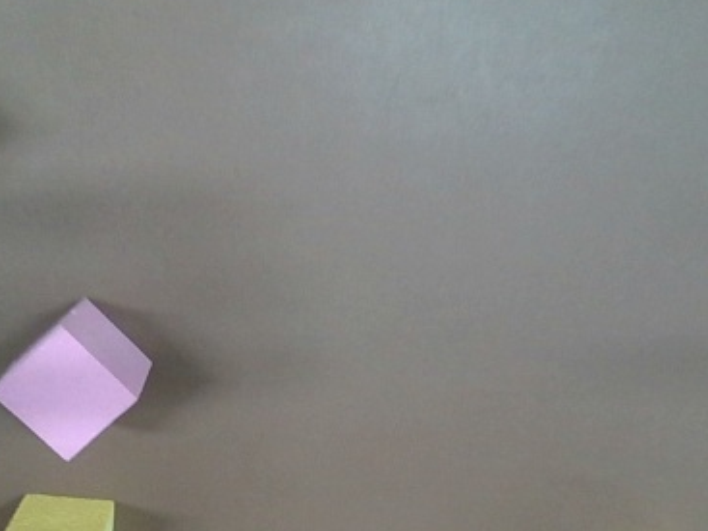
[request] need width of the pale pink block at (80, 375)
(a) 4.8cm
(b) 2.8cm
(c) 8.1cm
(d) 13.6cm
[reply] c
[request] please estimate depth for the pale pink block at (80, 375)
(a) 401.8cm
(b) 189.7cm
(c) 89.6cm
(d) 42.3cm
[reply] d
